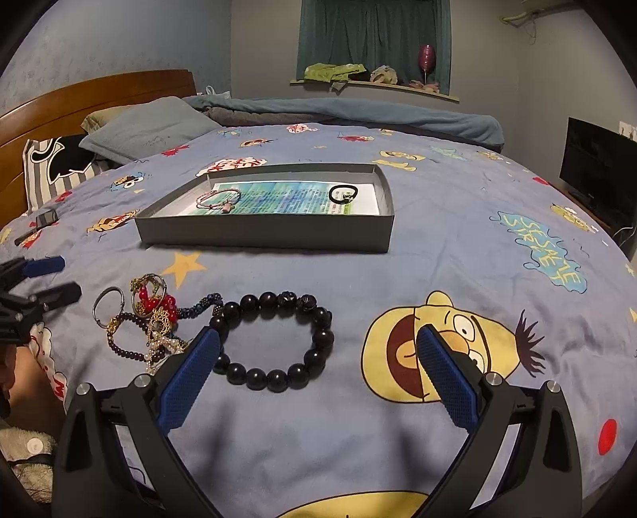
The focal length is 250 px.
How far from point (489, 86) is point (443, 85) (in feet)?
1.623

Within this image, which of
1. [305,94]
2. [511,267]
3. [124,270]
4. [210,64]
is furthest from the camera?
[305,94]

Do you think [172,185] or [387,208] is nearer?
[387,208]

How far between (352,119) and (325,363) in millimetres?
1221

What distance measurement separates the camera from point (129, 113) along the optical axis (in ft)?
2.385

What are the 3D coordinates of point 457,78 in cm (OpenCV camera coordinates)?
(131.9, -169.4, 150.5)

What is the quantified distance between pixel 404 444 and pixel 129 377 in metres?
0.207

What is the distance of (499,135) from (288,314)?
1361 mm

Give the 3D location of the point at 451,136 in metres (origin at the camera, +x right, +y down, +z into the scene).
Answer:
(0.671, -0.613, 0.960)

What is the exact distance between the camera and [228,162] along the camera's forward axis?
21.31 inches

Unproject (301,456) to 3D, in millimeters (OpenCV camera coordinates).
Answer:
(-8, 113, 109)

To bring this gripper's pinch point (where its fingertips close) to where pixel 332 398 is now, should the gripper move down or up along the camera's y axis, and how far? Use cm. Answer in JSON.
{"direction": "down", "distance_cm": 4.9}

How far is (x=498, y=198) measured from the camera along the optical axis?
34.4 centimetres

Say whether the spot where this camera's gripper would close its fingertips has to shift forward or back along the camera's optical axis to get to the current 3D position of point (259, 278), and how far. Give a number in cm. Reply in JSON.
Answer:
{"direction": "forward", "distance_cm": 7.2}

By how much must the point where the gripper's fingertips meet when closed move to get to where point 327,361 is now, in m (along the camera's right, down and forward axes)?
(0.007, 0.030, 0.024)

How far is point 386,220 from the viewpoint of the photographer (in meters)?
0.193

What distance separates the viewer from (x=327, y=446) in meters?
0.113

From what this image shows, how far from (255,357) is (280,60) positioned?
2.601 meters

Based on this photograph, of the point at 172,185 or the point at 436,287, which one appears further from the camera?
the point at 172,185

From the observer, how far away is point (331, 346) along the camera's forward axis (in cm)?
15.5

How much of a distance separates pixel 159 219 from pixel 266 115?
114.7cm

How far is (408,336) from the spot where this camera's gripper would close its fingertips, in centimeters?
7.0

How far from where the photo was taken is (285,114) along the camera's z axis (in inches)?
43.33

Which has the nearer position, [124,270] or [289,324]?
[289,324]

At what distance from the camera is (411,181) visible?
0.389 meters

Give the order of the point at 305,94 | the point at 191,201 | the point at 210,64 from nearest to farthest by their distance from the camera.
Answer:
the point at 191,201 < the point at 210,64 < the point at 305,94

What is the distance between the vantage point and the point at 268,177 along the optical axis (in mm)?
378
